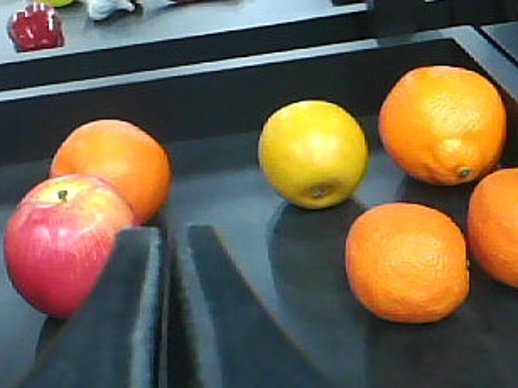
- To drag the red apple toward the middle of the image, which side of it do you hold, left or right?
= right
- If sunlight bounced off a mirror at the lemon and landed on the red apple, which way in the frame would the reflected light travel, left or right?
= left
